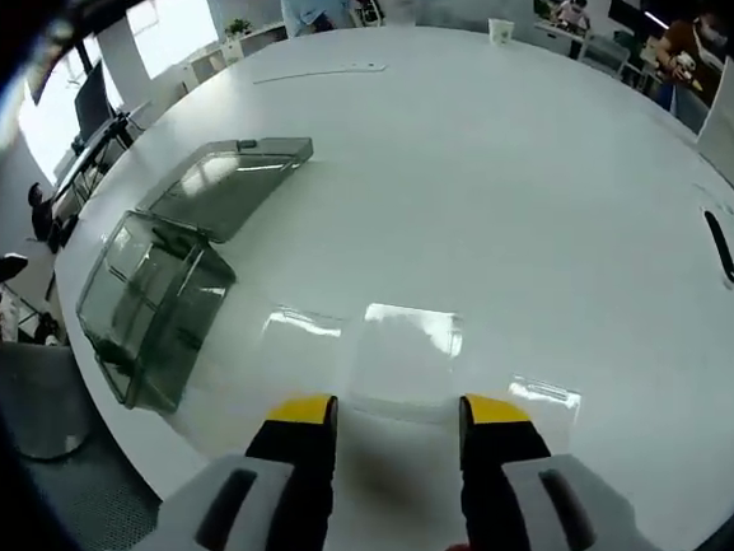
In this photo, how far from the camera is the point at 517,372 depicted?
4.64 inches

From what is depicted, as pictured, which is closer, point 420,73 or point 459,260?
point 459,260

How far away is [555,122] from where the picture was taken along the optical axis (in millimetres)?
226

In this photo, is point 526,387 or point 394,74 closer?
point 526,387

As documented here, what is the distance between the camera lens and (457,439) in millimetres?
108

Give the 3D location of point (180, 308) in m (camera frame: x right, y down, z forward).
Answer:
(-0.109, 0.019, 0.127)

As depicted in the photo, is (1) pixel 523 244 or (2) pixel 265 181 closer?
(1) pixel 523 244

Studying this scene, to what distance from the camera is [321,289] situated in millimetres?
159

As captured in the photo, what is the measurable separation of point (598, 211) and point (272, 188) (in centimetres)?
26.1

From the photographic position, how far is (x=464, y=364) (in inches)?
4.95

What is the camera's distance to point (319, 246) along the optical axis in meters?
0.175

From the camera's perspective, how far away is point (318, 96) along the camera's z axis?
1.020ft

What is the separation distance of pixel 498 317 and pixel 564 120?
0.986ft

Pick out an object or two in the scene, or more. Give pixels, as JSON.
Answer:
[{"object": "fixture", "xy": [152, 302]}]

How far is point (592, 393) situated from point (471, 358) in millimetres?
81

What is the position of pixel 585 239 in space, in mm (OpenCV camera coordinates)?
(159, -27, 147)

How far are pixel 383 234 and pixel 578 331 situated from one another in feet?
0.454

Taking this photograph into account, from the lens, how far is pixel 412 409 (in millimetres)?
119
